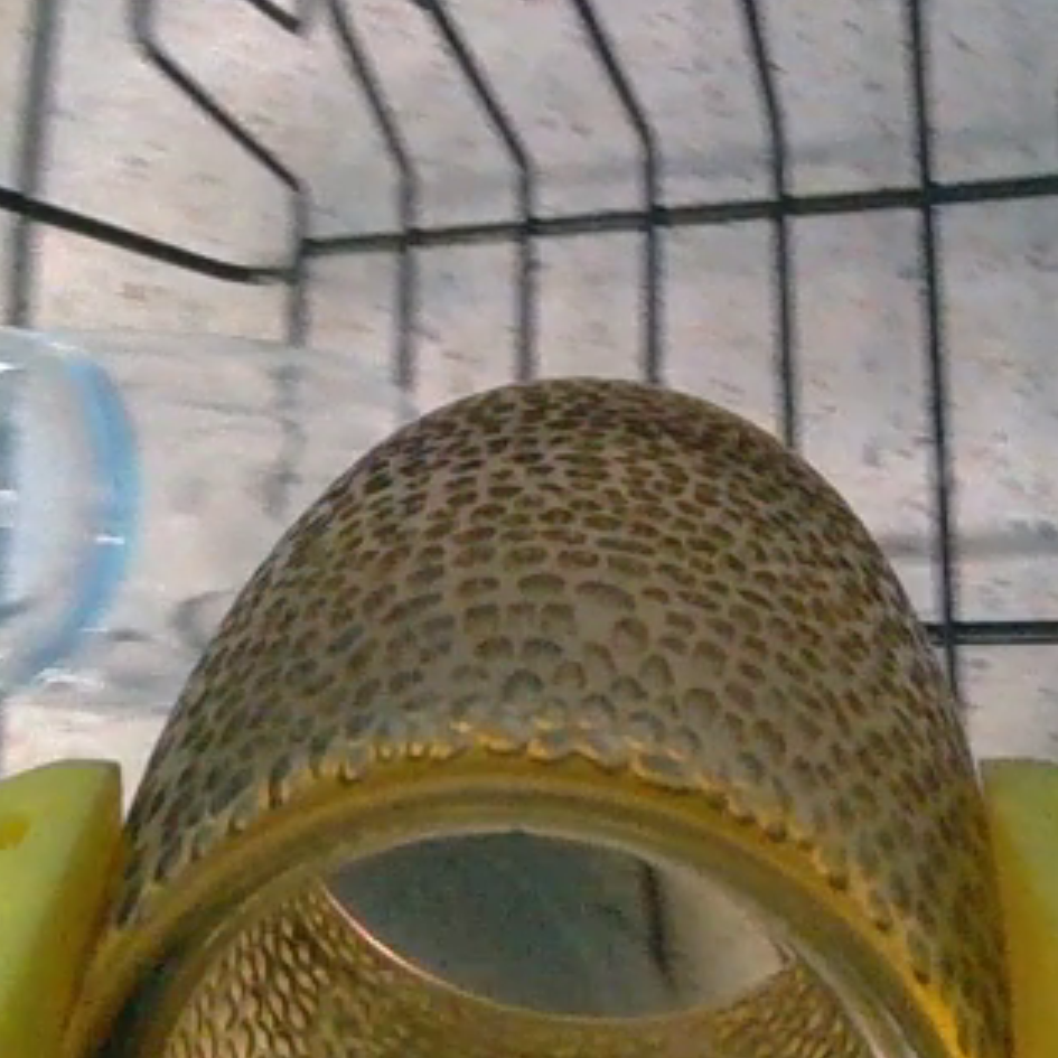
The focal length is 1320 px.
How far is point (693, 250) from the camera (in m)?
0.274
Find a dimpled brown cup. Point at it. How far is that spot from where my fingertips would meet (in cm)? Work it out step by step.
Where the fingertips would meet: at (551, 840), depth ~ 9.3 cm
Dimpled brown cup: at (582, 616), depth ~ 7.6 cm
Forward = object depth - fingertip depth = 7.6 - 9.3 = -1.7 cm
Right of the fingertips ~ 0.2 cm
Down from the fingertips ~ -1.9 cm
Straight-line distance = sqrt(forward**2 + right**2 + down**2) = sqrt((-1.7)**2 + 0.2**2 + (-1.9)**2) = 2.6 cm
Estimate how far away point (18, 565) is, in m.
0.194
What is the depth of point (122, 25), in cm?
33.4
